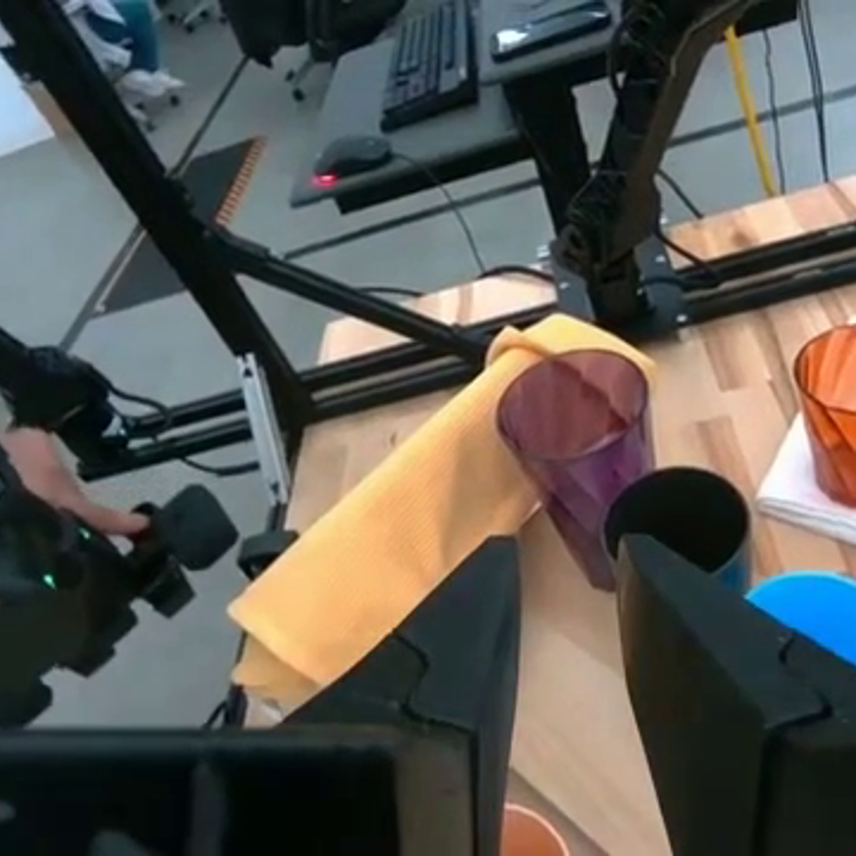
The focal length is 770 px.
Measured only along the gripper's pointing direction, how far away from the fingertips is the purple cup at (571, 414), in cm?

About 39.9 cm, forward only.

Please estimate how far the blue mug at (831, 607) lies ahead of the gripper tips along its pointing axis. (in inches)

I'd say 9.9 in.

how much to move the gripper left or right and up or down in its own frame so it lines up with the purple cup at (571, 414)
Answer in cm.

You'd move 3.5 cm to the right and 11.6 cm down.

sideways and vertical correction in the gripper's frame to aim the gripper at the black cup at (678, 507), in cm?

The sideways and vertical offset from the gripper's axis to the black cup at (678, 507) is 8.7 cm to the right and 13.5 cm down.

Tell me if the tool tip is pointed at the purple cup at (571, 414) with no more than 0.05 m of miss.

No

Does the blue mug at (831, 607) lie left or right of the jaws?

Easy: right.

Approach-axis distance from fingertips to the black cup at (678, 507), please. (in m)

0.295 m in the pointing direction.

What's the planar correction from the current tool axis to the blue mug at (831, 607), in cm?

To line the gripper up with the blue mug at (831, 607) in its own frame, it should move 16.3 cm to the right and 17.3 cm down.

